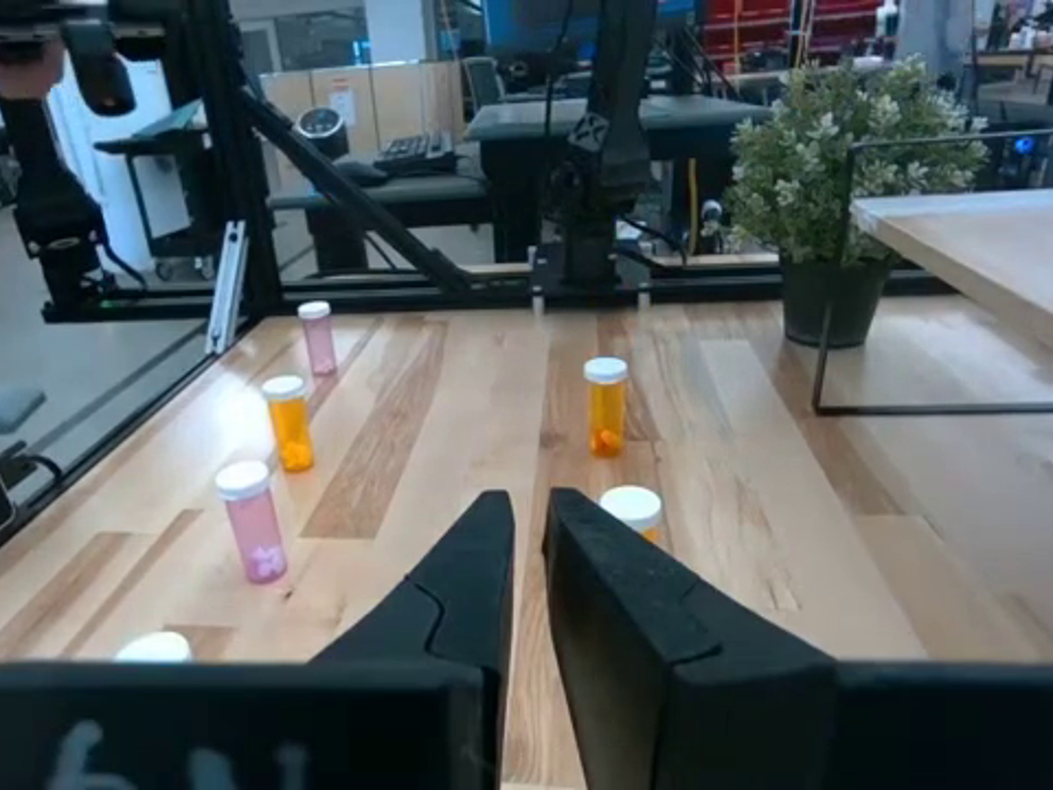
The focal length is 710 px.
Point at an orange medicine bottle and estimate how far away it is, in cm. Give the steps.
Position in the image: (286, 391)
Endpoints: (280, 376), (304, 470)
Size in the image = √((304 − 280)² + (470 − 376)²) = 97 px
Physical size ≈ 6.6 cm
Distance from the camera = focal length × physical size ÷ size in the image = 710 × 6.6 ÷ 97 = 48.3 cm
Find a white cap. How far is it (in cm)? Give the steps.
Position in the image: (641, 501)
Endpoints: (610, 490), (657, 519)
Size in the image = √((657 − 610)² + (519 − 490)²) = 55 px
Physical size ≈ 2.5 cm
Distance from the camera = focal length × physical size ÷ size in the image = 710 × 2.5 ÷ 55 = 32.3 cm
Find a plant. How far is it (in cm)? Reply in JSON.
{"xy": [841, 108], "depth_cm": 51.4}
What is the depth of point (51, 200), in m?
0.778
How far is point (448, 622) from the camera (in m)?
0.064
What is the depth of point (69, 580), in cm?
39.5
